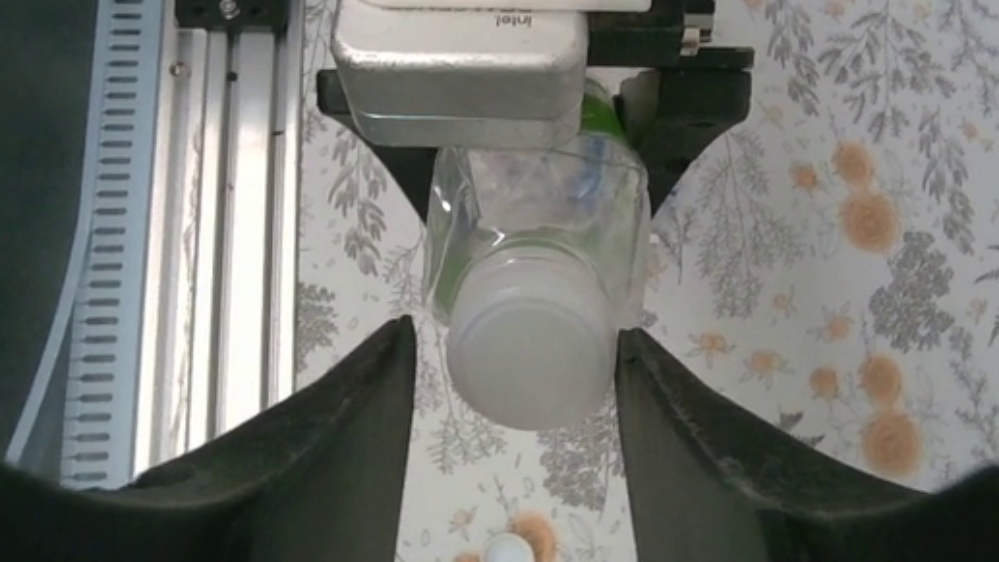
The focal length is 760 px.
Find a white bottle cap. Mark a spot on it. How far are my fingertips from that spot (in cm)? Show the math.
Where the fingertips would meet: pixel (514, 342), depth ≈ 14.9 cm
White bottle cap: pixel (534, 335), depth ≈ 14.3 cm
Ahead = object depth - fingertip depth = 14.3 - 14.9 = -0.6 cm
Right of the fingertips ≈ 0.4 cm
Down from the fingertips ≈ -0.2 cm
Total distance = √(ahead² + right² + down²) = √((-0.6)² + 0.4² + (-0.2)²) = 0.7 cm
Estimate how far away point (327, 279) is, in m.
0.467
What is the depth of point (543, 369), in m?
0.146
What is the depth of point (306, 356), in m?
0.455
